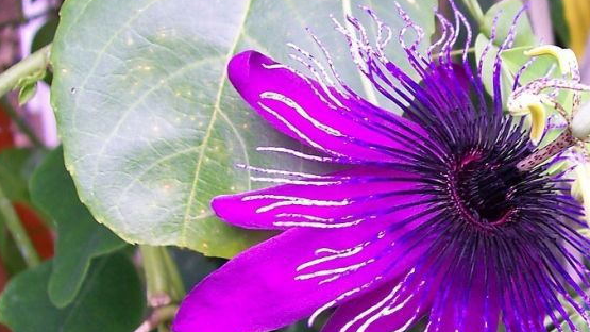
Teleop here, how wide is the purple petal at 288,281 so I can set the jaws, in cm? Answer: 1.5 cm
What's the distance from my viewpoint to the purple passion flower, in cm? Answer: 25.6 cm
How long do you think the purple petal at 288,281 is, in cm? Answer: 4.5 cm
